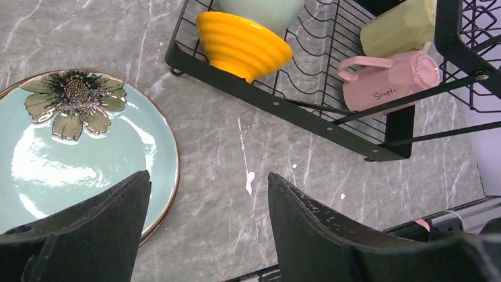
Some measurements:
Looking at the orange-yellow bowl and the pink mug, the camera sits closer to the orange-yellow bowl.
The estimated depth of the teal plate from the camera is 30.5 cm.
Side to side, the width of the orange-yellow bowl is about 6.2 cm.
